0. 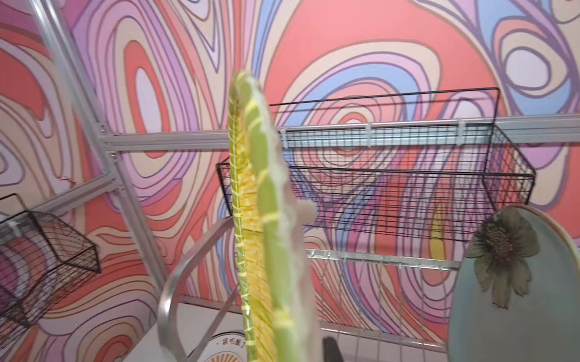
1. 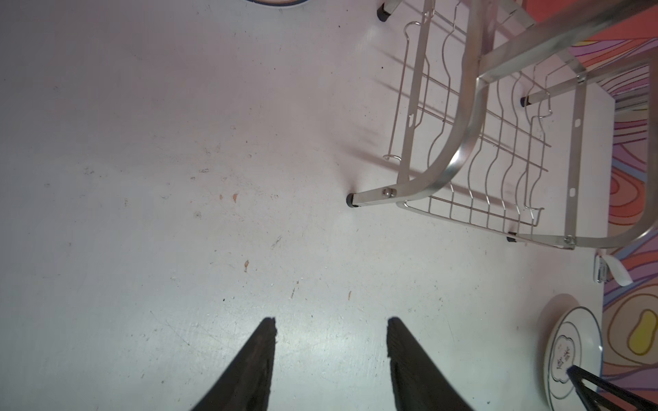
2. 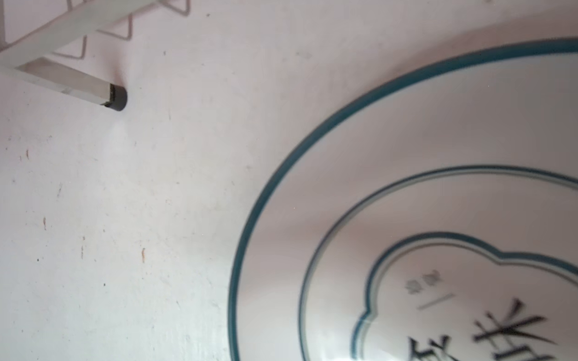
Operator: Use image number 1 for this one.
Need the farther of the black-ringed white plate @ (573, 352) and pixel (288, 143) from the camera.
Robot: The black-ringed white plate @ (573, 352).
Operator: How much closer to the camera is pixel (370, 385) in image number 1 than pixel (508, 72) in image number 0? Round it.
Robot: 10 cm.
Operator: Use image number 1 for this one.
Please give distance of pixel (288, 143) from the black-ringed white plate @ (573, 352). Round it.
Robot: Roughly 66 cm.
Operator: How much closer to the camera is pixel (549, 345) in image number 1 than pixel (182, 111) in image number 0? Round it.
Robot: 20 cm.
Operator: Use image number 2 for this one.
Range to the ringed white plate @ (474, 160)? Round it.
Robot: Roughly 14 cm.
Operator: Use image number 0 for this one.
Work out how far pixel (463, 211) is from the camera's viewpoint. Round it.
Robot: Roughly 47 cm.
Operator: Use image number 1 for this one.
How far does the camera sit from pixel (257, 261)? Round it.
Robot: Roughly 23 cm.
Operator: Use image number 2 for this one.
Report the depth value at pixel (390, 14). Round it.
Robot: Roughly 15 cm.
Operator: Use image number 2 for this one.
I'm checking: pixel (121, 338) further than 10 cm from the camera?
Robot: Yep.
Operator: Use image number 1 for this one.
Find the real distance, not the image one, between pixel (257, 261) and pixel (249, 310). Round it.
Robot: Roughly 5 cm.
